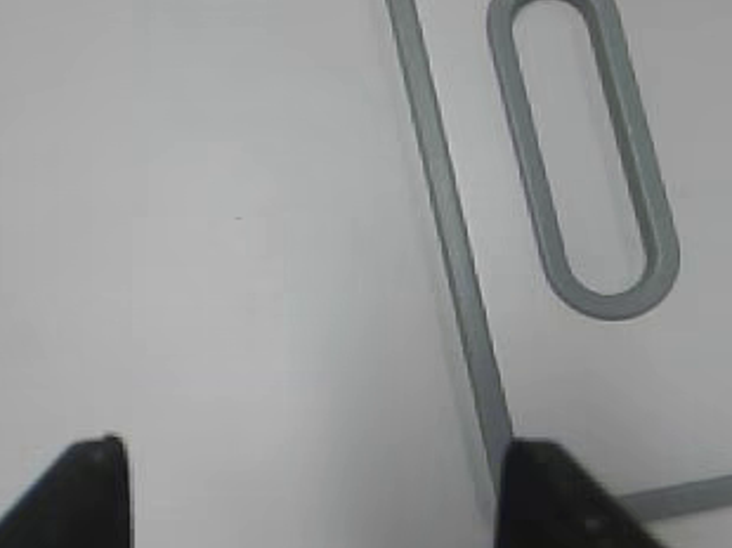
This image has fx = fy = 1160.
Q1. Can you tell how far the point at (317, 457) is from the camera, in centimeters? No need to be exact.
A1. 36 cm, roughly.

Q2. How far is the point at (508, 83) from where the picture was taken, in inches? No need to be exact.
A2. Maybe 14 in.

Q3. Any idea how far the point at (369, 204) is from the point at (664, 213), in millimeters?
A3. approx 89 mm

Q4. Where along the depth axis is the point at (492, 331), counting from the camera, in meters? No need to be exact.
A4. That's 0.35 m.

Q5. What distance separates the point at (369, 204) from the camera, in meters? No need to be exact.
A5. Maybe 0.36 m.

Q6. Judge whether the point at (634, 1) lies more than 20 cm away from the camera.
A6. Yes.

